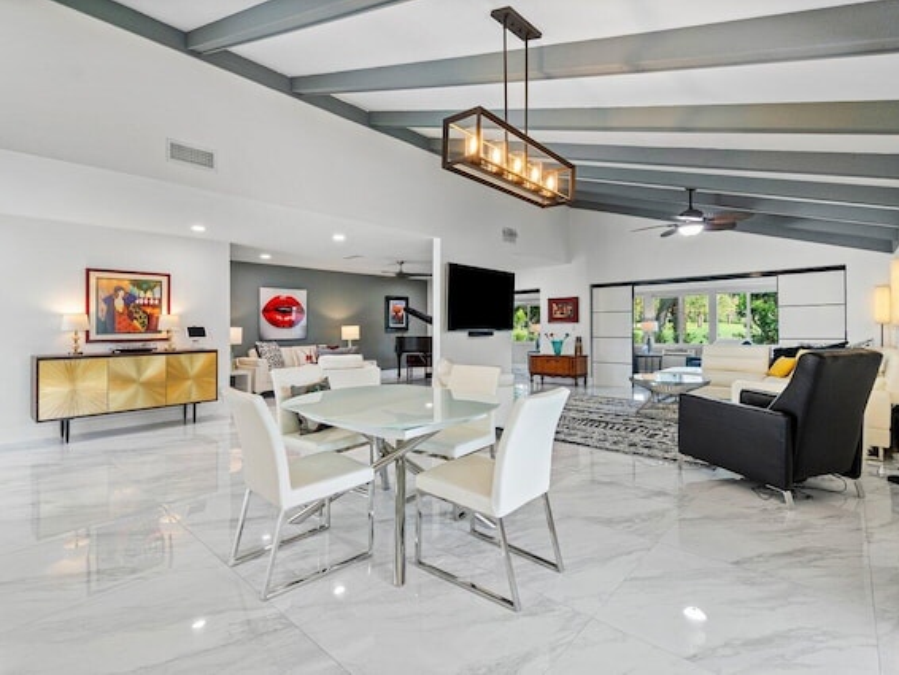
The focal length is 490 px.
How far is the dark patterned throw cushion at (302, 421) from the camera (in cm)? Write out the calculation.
Edge pixels: (308, 383), (320, 431)
Actual span ≈ 33.2 cm
Span in pixels = √((320 - 308)² + (431 - 383)²) = 49 px
Depth = focal length · actual span / span in pixels = 490 · 33.2 / 49 = 332.0 cm
